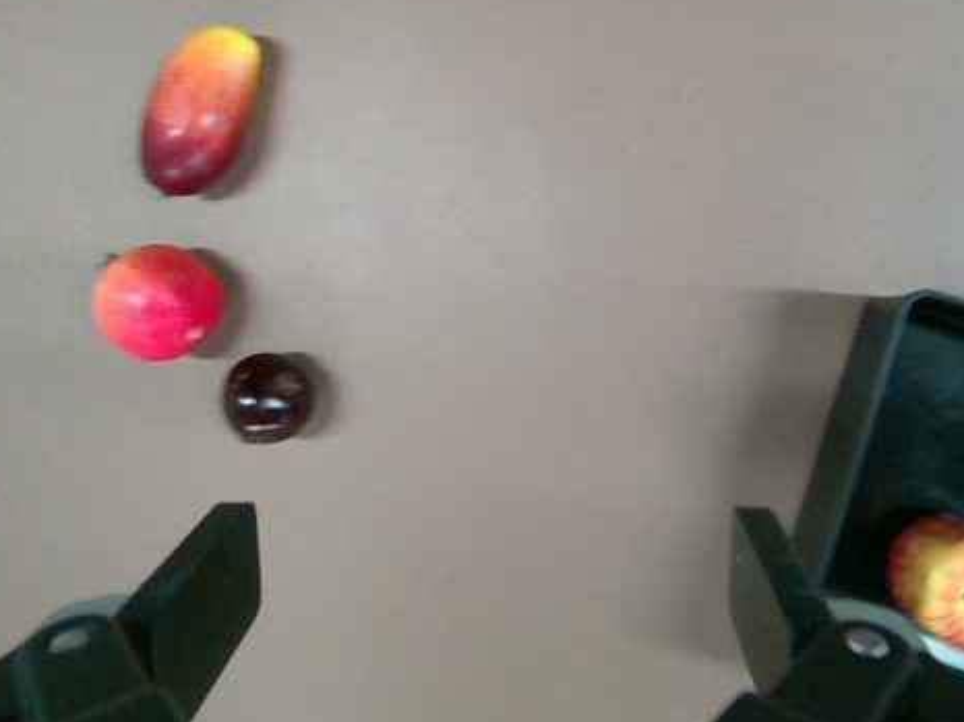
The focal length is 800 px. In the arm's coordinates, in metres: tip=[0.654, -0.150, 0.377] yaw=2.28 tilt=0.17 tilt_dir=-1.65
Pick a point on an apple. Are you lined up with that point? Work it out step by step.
Apple: at (958, 582)
Where the gripper would land: (598, 354)
Gap right in the picture ≈ 0.205 m
Gap up in the picture ≈ -0.125 m
Picture right, in the arm's axes = (cos(yaw), sin(yaw)) = (cos(2.28), sin(2.28)) = (-0.651, 0.759)
Picture up, in the arm's axes = (-sin(yaw), cos(yaw)) = (-0.759, -0.651)
Move = gap right × picture right + gap up × picture up = 0.205 × (-0.651, 0.759) + (-0.125) × (-0.759, -0.651) = (-0.039, 0.237) m
Target = tip + move = (0.654, -0.150) + (-0.039, 0.237) = (0.615, 0.087) m
Distance to move = √((-0.039)² + 0.237²) = 0.240 m
Lined up (within 0.02 m)? 0.240 ≥ 0.02, so no
